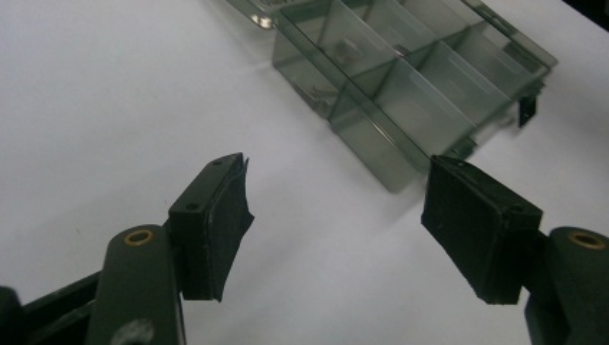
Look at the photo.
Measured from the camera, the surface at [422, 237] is 18.1 centimeters away.
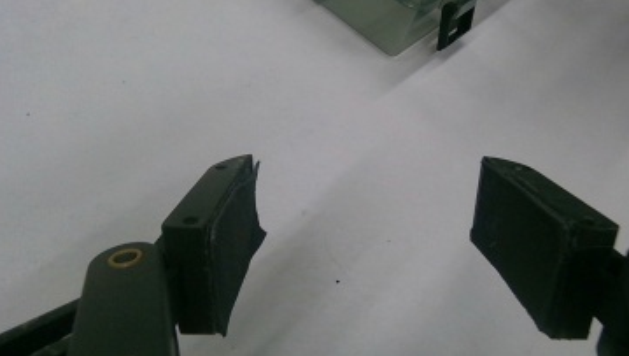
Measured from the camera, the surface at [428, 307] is 13.7 centimeters away.
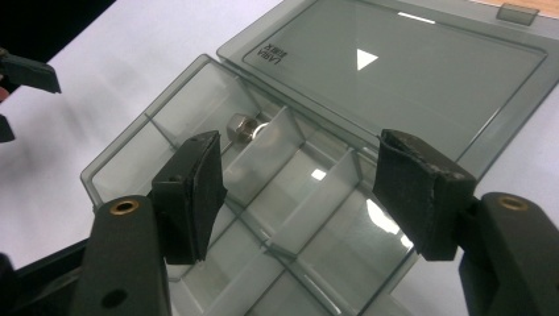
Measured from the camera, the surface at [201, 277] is 18.3 centimeters away.
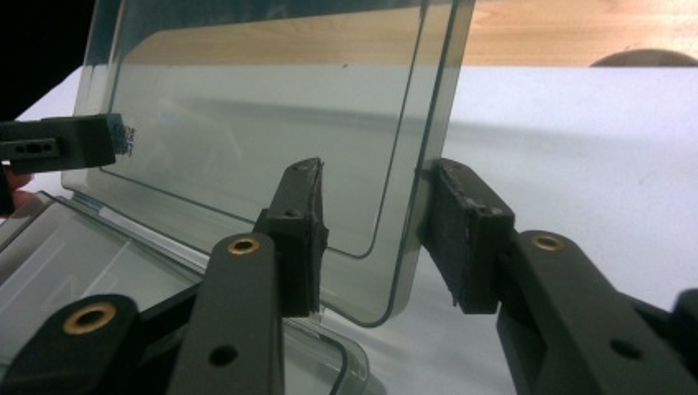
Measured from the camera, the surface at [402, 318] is 12.1 centimeters away.
